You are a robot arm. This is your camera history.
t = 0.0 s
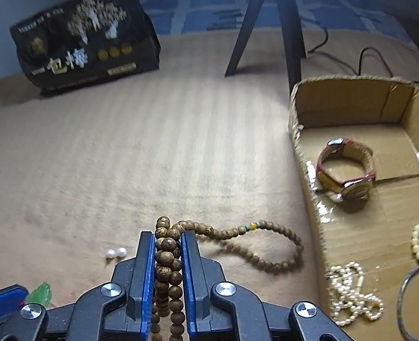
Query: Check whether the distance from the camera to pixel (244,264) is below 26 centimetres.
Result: yes
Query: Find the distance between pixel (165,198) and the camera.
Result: 25.5 centimetres
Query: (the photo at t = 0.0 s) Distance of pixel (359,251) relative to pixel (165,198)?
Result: 19.1 centimetres
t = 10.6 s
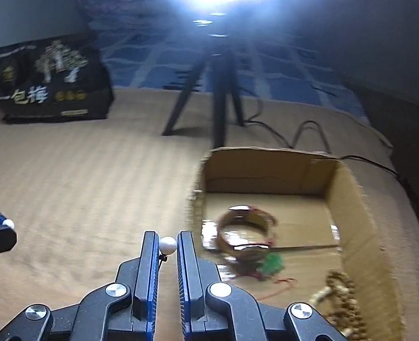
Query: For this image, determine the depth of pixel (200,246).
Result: 25.1 centimetres
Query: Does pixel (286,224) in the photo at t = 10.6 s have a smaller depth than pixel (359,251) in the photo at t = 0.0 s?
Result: no
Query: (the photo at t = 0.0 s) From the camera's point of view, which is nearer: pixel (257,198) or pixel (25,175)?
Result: pixel (257,198)
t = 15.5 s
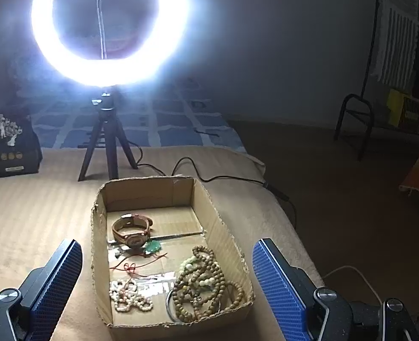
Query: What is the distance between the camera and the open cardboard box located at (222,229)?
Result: 36.7 centimetres
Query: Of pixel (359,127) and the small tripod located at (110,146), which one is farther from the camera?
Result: pixel (359,127)
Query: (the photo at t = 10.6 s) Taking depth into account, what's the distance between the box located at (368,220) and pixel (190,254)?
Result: 20.9 centimetres
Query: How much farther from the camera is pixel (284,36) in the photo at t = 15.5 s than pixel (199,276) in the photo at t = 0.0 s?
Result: 152.6 centimetres
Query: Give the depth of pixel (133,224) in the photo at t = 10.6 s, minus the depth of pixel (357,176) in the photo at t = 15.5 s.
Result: -113.2 centimetres
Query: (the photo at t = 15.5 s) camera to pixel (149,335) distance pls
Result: 23.0 centimetres
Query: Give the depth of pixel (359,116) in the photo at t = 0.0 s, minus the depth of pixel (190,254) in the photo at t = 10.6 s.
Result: 16.1 centimetres
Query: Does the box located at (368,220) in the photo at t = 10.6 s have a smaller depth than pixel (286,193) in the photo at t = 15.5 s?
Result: yes
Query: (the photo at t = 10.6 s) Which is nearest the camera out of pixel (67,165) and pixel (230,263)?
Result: pixel (230,263)
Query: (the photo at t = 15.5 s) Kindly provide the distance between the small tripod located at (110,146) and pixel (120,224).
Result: 14.7 centimetres
